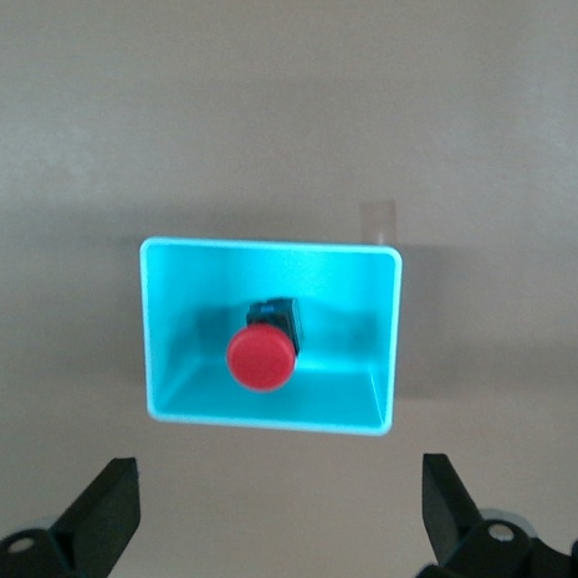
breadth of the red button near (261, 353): 3.9 cm
